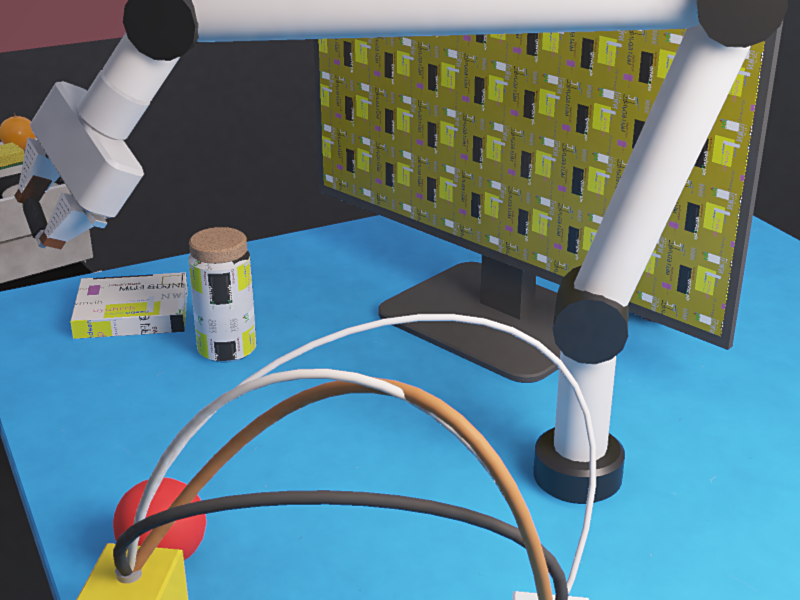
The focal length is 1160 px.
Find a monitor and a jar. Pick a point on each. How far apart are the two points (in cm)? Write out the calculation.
Monitor: at (535, 175), depth ≈ 113.8 cm
Jar: at (222, 294), depth ≈ 113.6 cm
Gap across the image ≈ 32.8 cm
Depth gap = 113.8 - 113.6 = 0.2 cm
Straight-line distance = √(gap across the image² + depth gap²) = √(32.8² + 0.2²) = 32.8 cm
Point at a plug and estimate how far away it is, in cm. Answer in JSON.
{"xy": [35, 218], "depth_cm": 97.7}
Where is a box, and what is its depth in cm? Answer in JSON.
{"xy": [130, 305], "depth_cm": 124.1}
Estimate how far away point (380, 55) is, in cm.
122.8
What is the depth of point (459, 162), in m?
1.203
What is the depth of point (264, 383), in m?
0.680
